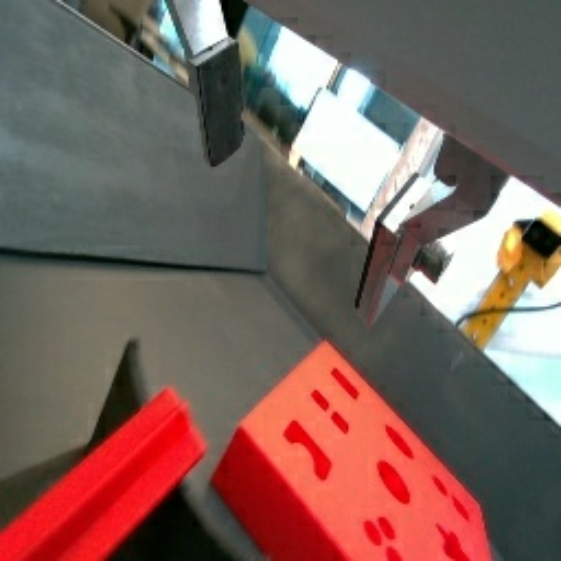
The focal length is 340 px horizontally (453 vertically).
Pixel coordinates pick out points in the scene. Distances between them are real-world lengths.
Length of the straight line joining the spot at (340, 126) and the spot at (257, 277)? The distance is about 88.8 inches.
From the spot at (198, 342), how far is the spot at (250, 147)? The distance is about 14.4 inches.
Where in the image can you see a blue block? There isn't a blue block in this view.
